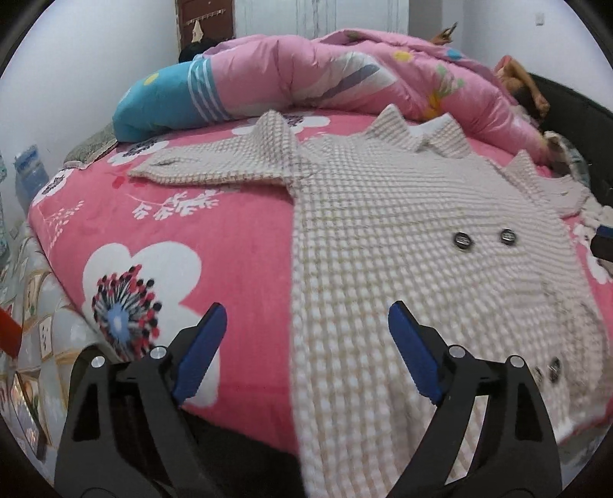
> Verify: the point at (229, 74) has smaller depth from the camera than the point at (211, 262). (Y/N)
N
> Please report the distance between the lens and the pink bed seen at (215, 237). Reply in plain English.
The pink bed seen at (215, 237) has a depth from the camera of 9.9 inches.
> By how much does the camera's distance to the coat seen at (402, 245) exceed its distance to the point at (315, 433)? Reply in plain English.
The depth of the coat seen at (402, 245) minus the depth of the point at (315, 433) comes out to 4.3 inches.
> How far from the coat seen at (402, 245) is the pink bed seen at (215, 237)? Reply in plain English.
The straight-line distance between the pink bed seen at (215, 237) and the coat seen at (402, 245) is 8.1 inches.
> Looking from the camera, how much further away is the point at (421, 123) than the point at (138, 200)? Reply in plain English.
Compared with the point at (138, 200), the point at (421, 123) is farther from the lens by 11.0 inches.
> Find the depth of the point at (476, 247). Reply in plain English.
From the viewpoint of this photo, the point at (476, 247) is 8.7 inches away.
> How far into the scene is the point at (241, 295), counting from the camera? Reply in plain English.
The camera sees the point at (241, 295) at a depth of 8.0 inches.
